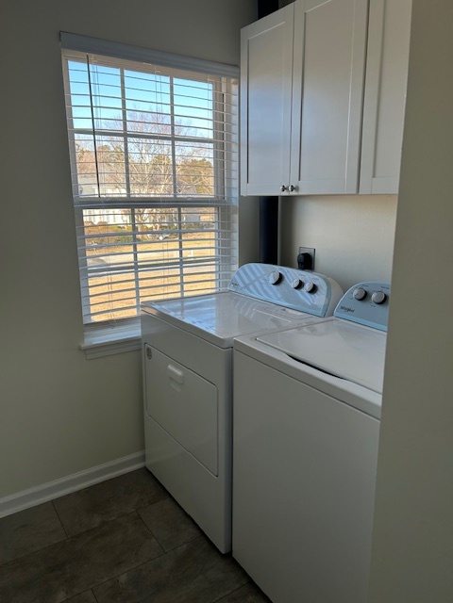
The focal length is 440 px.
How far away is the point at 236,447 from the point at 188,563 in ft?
1.86

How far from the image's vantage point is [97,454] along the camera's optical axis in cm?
230

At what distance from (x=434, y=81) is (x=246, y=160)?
63.7 inches

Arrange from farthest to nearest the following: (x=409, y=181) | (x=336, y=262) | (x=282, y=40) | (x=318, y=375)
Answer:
(x=336, y=262)
(x=282, y=40)
(x=318, y=375)
(x=409, y=181)

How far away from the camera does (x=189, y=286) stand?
253 centimetres

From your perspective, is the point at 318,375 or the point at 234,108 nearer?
the point at 318,375

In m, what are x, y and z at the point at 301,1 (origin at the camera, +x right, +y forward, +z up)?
(0.30, 1.76, 1.21)

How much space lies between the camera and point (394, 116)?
1489 millimetres

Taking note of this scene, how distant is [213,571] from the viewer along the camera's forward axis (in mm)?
1758

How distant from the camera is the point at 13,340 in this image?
198cm

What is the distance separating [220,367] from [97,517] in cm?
103

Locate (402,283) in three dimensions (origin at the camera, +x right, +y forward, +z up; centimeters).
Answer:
(30, 74, 3)

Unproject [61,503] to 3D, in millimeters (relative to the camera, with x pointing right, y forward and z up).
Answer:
(-805, 2150, -989)

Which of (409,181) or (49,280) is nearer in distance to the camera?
(409,181)

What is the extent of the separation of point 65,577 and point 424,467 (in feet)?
5.26

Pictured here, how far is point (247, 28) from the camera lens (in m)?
2.10

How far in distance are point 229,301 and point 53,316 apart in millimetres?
840

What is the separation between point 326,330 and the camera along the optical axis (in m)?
1.72

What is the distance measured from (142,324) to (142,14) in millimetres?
1462

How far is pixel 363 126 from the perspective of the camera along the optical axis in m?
1.60

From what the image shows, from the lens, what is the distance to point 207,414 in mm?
1779

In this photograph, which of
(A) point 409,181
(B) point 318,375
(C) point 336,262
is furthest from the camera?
(C) point 336,262
